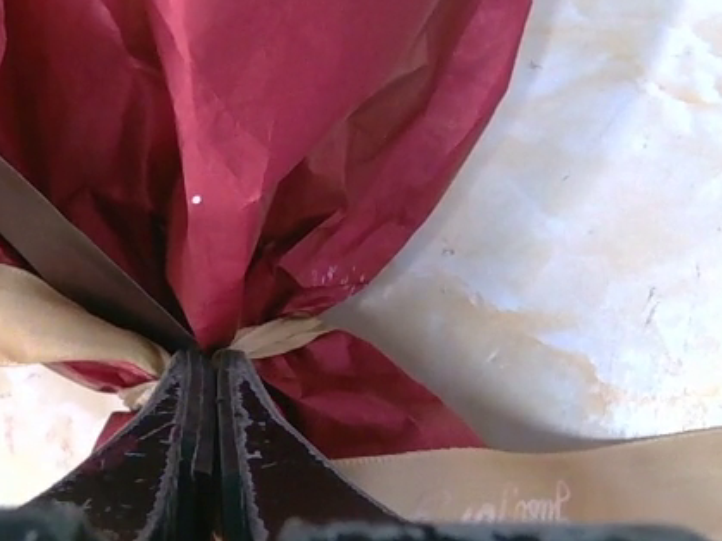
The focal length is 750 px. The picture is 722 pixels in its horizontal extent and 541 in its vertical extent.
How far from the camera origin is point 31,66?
6.03 inches

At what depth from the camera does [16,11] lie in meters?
0.15

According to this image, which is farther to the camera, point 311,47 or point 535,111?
point 535,111

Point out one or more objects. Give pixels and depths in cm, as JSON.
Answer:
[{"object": "ribbon", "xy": [710, 476], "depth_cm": 19.2}]

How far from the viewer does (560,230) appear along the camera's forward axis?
0.20 metres

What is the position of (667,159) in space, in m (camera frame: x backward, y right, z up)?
(-0.192, 0.072, 0.027)

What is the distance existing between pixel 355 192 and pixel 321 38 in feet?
0.13

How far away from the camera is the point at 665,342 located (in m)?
0.19

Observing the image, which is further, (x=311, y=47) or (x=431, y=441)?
(x=431, y=441)

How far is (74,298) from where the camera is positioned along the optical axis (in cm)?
15.4

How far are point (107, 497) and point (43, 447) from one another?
6.39 inches

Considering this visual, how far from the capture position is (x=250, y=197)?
126 millimetres

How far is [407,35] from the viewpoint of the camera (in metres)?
0.14

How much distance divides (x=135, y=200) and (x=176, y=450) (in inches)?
3.11

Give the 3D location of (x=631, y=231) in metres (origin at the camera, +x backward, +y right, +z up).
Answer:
(-0.194, 0.064, 0.010)

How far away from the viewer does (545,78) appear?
0.20m

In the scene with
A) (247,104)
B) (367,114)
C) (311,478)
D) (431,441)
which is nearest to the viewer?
(311,478)

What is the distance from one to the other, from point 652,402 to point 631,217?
4.5 cm
